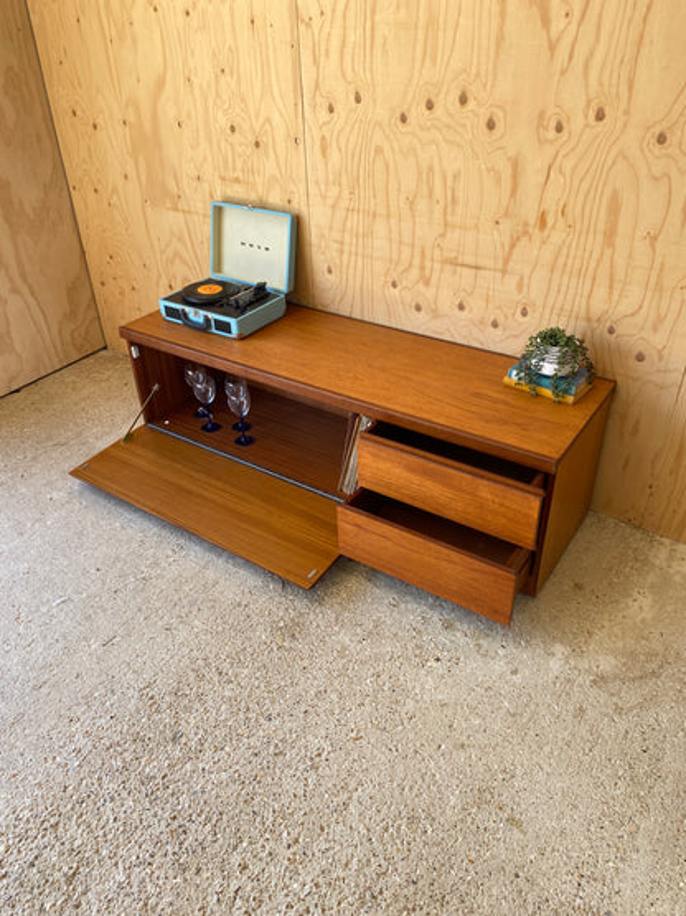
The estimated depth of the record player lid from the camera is 2.86 m.
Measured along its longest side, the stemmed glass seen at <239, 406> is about 0.21 m.
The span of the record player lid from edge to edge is 0.30 m.
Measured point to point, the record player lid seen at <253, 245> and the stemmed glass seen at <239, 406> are 0.49 m apart.
